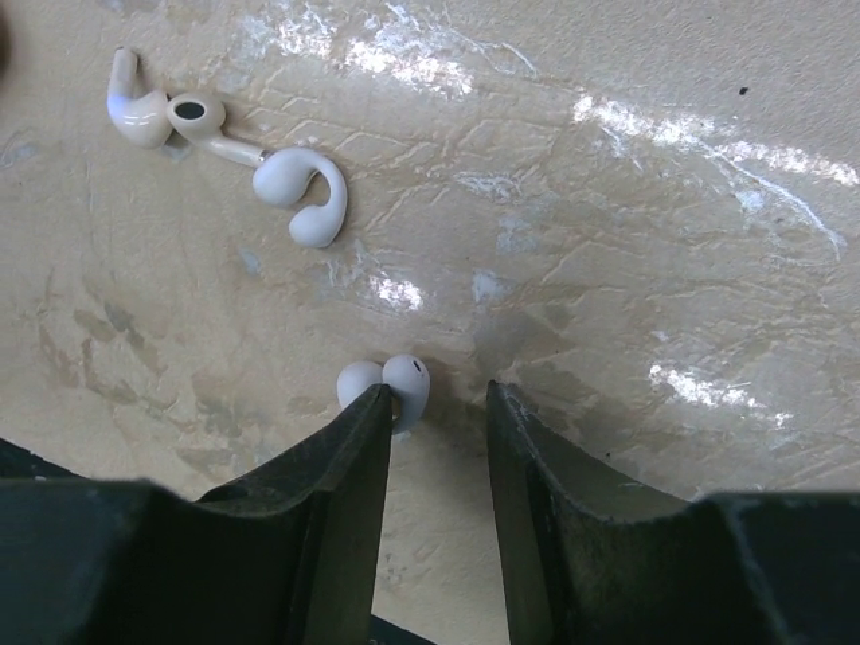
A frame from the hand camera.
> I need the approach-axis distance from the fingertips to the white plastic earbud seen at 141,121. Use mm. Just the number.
62
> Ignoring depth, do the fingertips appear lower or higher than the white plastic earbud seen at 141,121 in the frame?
lower
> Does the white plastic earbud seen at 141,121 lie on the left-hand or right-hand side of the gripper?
left
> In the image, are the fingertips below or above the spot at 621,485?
above
